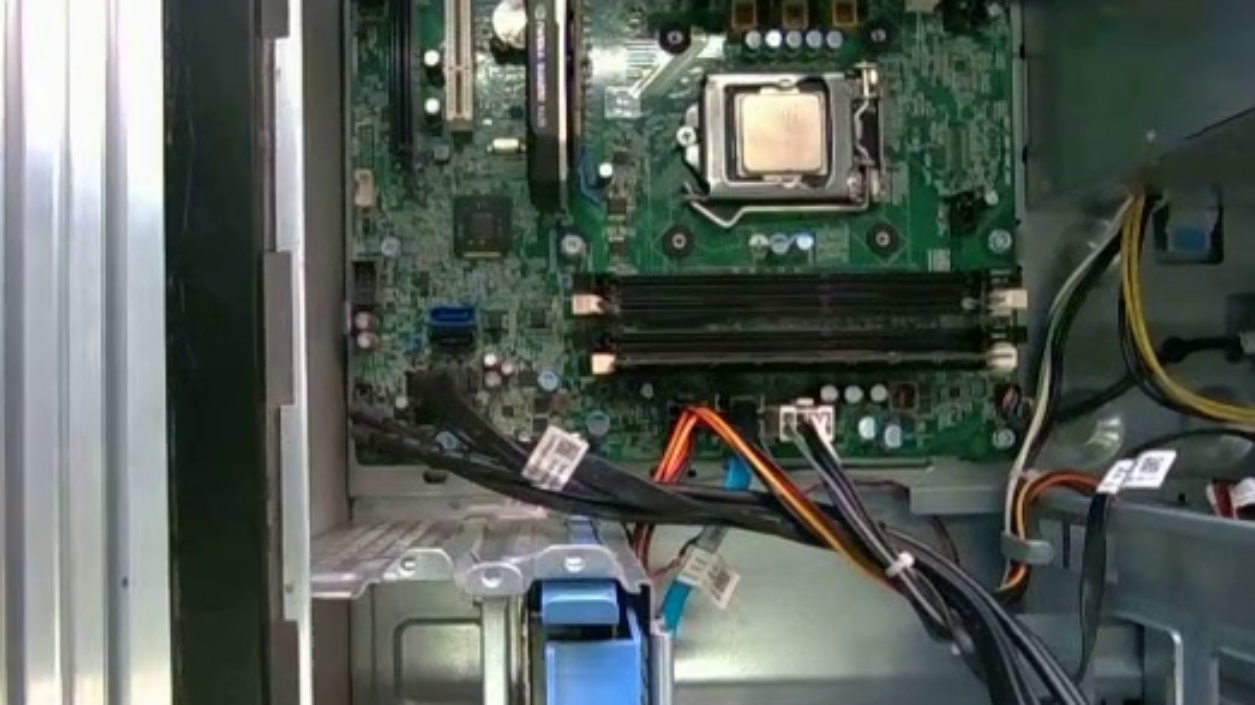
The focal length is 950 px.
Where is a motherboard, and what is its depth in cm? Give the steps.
Pixel: (680, 82)
Edges: (351, 146), (1013, 146)
Apparent span = 1013 - 351 = 662 px
Real span ≈ 24.4 cm
Depth = focal length · real span / apparent span = 950 · 24.4 / 662 = 35.0 cm
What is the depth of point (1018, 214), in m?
0.356
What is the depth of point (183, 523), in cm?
18.9
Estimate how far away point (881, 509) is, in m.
0.354
